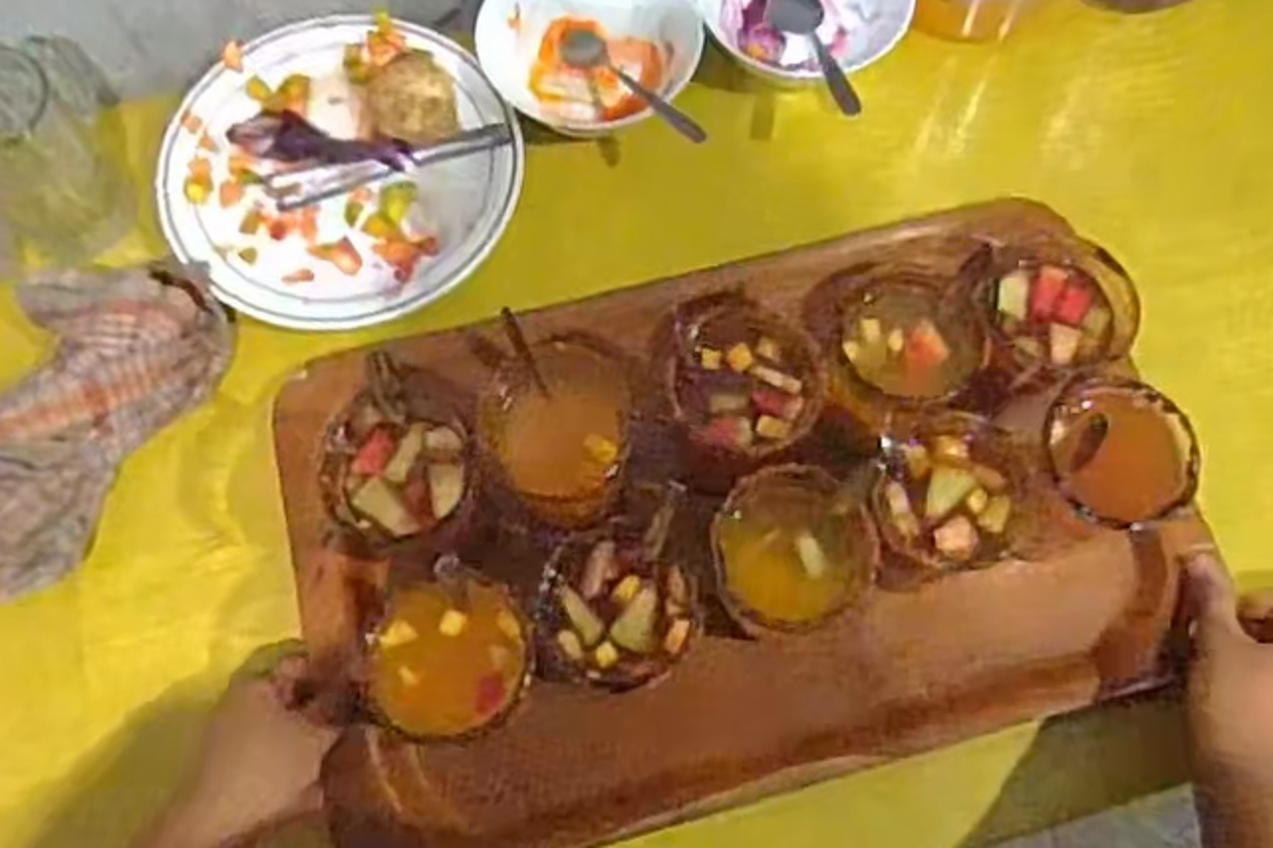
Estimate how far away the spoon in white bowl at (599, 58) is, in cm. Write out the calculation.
Edges: (559, 42), (707, 135)
True size ~ 11.5 cm
Apparent size = sqrt((707 - 559)**2 + (135 - 42)**2) = 175 px
Focal length ~ 1130 px
Depth = focal length * true size / apparent size = 1130 * 11.5 / 175 = 74.3 cm
